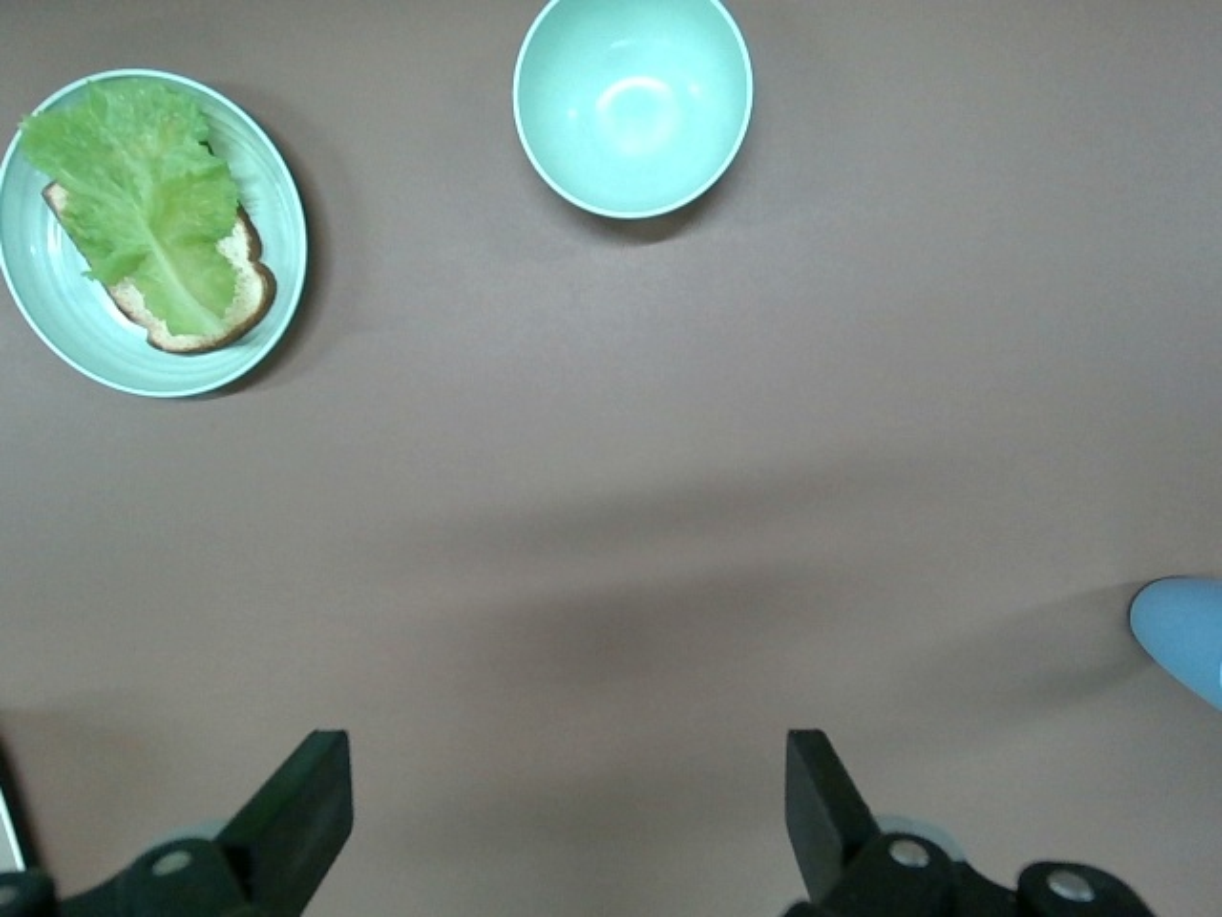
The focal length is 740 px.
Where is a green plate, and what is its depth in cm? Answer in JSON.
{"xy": [293, 190], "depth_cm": 45.2}
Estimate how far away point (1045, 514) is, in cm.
49.3
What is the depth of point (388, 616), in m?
0.522
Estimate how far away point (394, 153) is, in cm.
47.2
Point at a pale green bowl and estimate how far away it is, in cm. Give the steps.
Location: (631, 104)
Endpoints: (514, 109), (753, 109)
Size in the image = 753 - 514 = 239 px
Physical size ≈ 13.6 cm
Depth = focal length × physical size / size in the image = 740 × 13.6 / 239 = 42.1 cm
